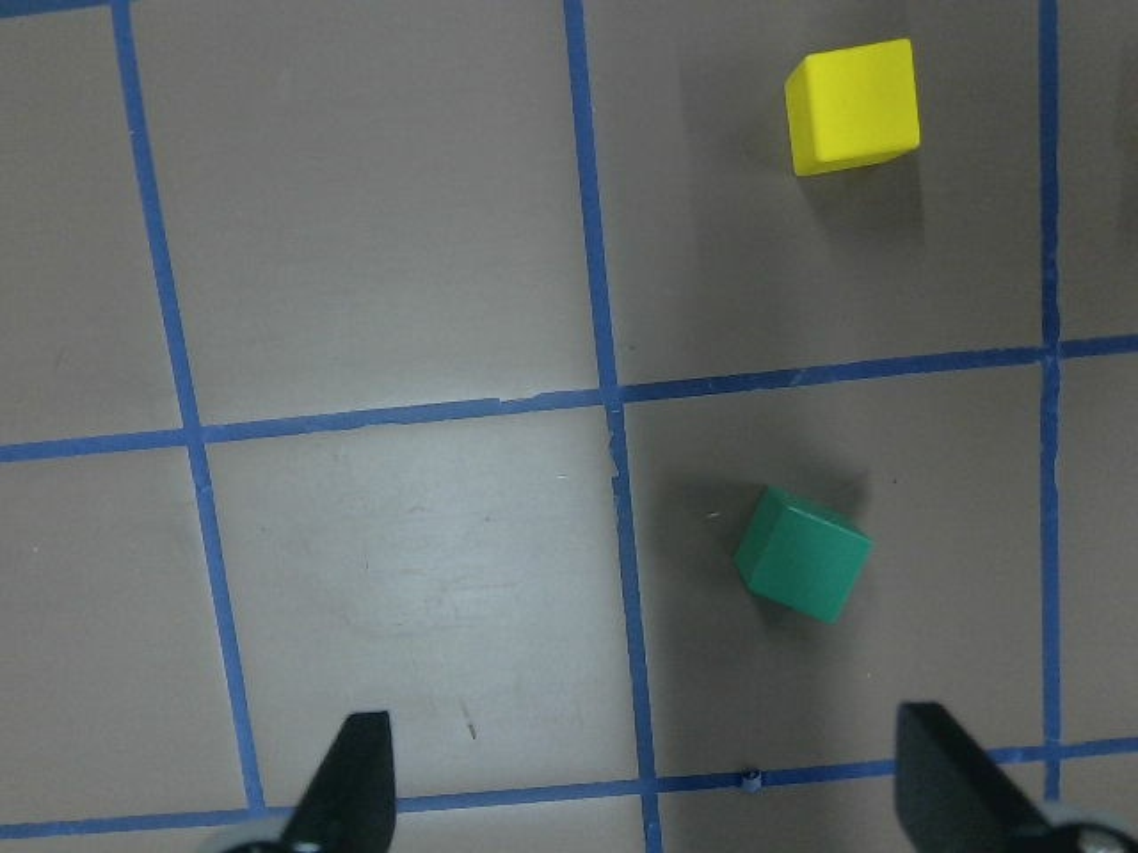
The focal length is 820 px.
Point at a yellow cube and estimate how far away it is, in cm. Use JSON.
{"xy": [850, 96], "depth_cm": 38.6}
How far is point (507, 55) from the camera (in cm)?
43.3
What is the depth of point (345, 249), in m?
0.451
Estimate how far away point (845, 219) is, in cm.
44.2
